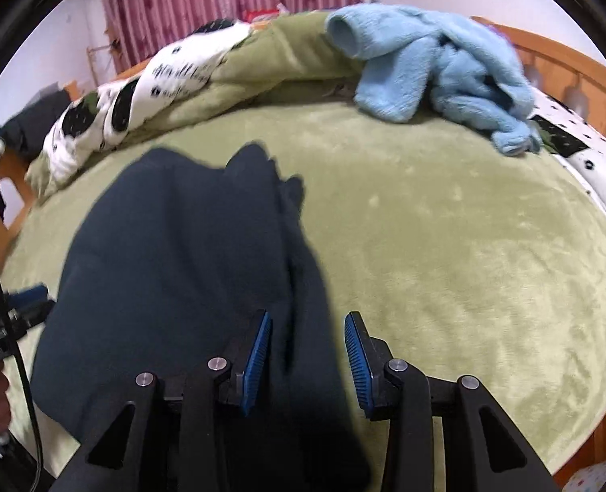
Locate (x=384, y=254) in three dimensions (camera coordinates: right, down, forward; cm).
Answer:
(6.8, 0.7, 20.0)

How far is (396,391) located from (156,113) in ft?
2.415

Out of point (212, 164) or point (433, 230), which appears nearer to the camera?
point (433, 230)

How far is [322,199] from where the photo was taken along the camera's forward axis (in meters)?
0.261

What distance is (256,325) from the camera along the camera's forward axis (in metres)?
0.104

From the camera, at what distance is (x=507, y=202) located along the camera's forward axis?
228 mm

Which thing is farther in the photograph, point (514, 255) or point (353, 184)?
point (353, 184)

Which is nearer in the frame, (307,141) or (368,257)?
(368,257)

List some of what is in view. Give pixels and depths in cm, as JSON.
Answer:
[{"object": "blue fleece", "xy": [435, 63], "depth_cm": 33.2}]

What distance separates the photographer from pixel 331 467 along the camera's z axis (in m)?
0.091

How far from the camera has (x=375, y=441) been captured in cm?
10.7

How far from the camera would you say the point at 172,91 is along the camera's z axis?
0.463 meters

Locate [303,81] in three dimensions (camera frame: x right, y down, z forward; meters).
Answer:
(-0.001, -0.401, 0.507)

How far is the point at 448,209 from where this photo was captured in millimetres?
229

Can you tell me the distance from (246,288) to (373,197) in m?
0.168

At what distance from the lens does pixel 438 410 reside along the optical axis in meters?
0.060

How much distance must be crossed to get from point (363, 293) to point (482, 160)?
1.041 feet

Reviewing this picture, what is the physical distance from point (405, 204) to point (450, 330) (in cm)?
13.9
